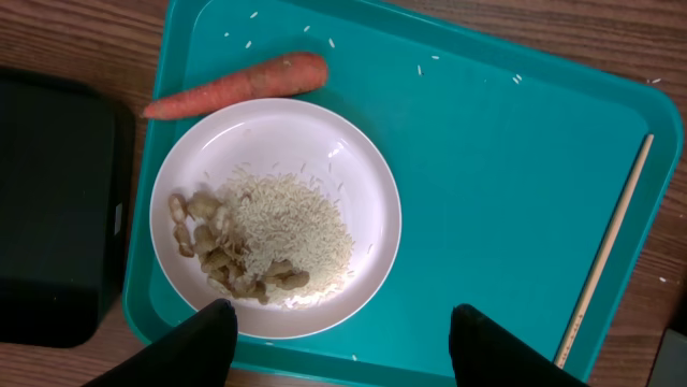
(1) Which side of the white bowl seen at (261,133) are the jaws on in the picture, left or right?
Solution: right
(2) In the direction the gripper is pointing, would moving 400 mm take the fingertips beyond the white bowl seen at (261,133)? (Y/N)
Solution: Y
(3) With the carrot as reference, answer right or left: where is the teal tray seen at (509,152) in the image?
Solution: right
